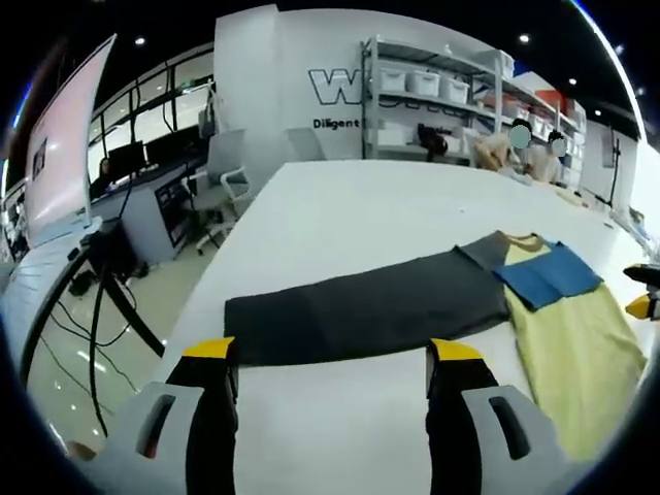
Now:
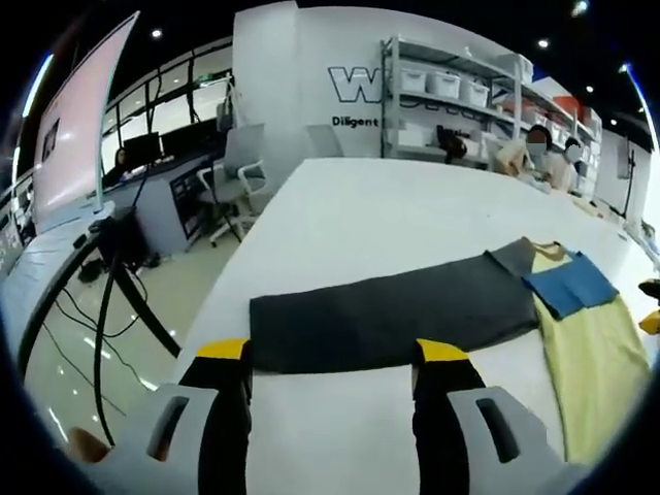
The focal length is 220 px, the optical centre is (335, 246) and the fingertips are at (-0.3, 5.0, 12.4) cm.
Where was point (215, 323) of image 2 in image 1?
[194, 325]
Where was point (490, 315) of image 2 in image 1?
[455, 309]
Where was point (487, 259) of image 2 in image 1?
[456, 254]
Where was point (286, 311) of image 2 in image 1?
[258, 311]
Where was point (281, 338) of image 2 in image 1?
[255, 334]
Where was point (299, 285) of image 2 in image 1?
[271, 286]
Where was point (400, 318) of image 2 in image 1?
[366, 313]
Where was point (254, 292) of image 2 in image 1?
[230, 294]
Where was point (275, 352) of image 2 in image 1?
[255, 349]
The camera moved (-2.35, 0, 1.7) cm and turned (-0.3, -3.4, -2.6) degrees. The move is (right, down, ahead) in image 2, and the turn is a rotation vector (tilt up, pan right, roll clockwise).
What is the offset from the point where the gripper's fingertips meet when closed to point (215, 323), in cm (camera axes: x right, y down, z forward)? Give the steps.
In image 1: (194, 325)
Lens distortion: too large to triangulate
Depth by eye ~ 18.8 cm
Right of the camera ~ -12.2 cm
Down from the camera ~ 7.7 cm
From the fingertips = (right, down, depth) - fingertips = (-12.2, 7.7, 18.8) - (-0.3, 5.0, 12.4) = (-11.9, 2.7, 6.4) cm
Between the fingers? no
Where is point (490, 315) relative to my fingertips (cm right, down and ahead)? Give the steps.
In image 1: (455, 309)
Lens distortion: too large to triangulate
Depth by eye ~ 18.0 cm
Right of the camera ~ 16.3 cm
Down from the camera ~ 7.2 cm
From the fingertips = (right, down, depth) - fingertips = (16.3, 7.2, 18.0) - (-0.3, 5.0, 12.4) = (16.6, 2.2, 5.6) cm
Between the fingers? no
